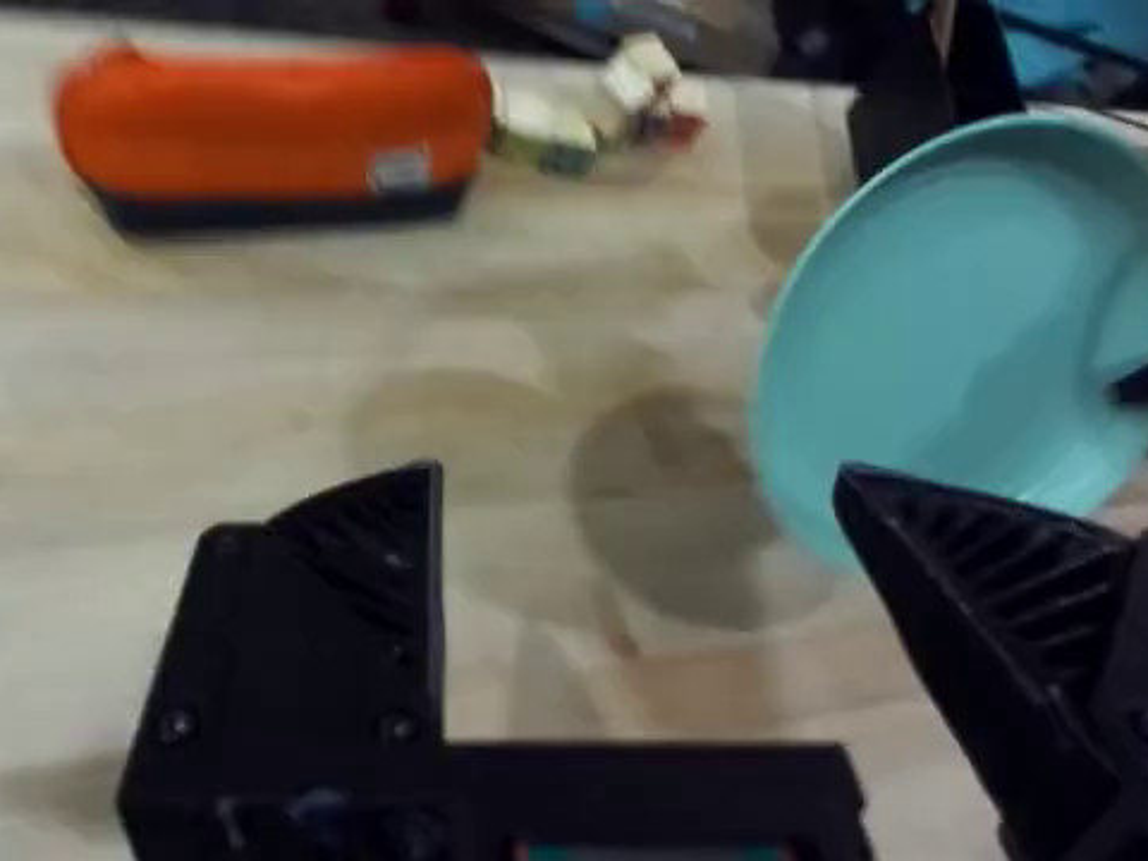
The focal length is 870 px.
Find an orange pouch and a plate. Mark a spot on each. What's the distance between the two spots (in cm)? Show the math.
Orange pouch: pixel (273, 132), depth ≈ 44.1 cm
Plate: pixel (976, 312), depth ≈ 33.0 cm
Gap in the image plane ≈ 30.8 cm
Depth gap = 44.1 - 33.0 = 11.1 cm
Straight-line distance = sqrt(gap in the image plane^2 + depth gap^2) = sqrt(30.8^2 + 11.1^2) = 32.7 cm
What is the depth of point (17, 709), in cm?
37.4
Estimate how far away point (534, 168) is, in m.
0.576
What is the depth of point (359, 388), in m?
0.478
